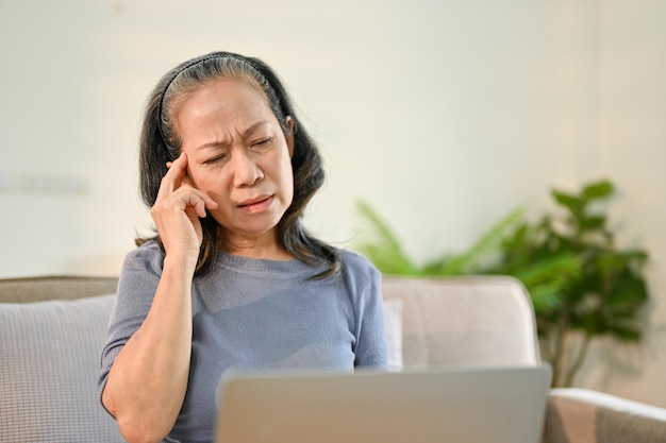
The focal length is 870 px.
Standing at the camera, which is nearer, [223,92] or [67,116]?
[223,92]

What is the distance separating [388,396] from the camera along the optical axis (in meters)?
0.95

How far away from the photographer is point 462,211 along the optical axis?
4156 mm

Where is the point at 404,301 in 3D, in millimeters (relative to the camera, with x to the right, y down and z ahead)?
(181, 201, 2191)

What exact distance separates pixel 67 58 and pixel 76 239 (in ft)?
2.22

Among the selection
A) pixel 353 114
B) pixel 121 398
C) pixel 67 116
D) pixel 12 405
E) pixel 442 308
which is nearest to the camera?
pixel 121 398

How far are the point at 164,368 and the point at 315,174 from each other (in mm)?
552

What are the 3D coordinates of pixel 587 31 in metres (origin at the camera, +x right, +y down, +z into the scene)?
(1.27, -0.95, 4.34)

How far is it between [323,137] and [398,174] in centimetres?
45

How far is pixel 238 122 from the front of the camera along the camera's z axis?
1481 mm

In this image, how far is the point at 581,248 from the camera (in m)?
4.12

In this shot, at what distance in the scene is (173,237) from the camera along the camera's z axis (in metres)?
1.42

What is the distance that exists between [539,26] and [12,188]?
2.63m

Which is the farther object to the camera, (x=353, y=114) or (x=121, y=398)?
(x=353, y=114)

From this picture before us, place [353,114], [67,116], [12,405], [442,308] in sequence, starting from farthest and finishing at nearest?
[353,114], [67,116], [442,308], [12,405]

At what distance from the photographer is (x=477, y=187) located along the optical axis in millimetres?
4195

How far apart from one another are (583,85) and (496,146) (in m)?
0.56

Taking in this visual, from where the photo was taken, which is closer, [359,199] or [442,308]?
[442,308]

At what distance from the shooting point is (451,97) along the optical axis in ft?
13.5

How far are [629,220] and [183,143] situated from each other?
312cm

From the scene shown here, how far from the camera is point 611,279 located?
404 cm

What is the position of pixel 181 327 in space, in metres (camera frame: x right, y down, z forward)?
(-0.23, 0.16, 1.34)

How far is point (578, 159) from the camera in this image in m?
4.35
